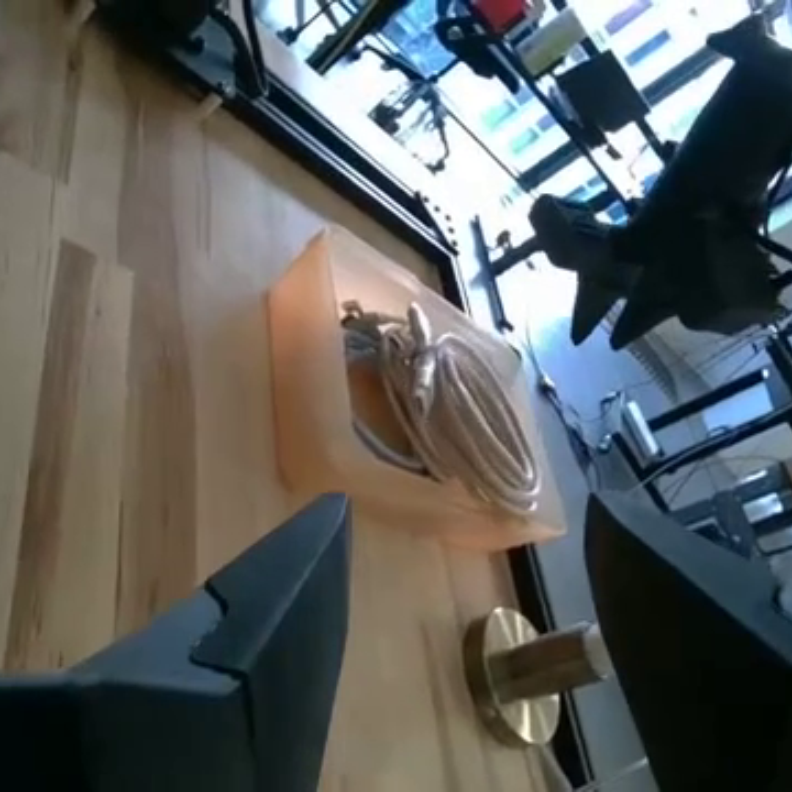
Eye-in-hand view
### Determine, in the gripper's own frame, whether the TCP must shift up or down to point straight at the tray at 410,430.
Down

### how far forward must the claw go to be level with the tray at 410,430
About 35.7 centimeters

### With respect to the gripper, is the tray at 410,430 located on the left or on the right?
Left

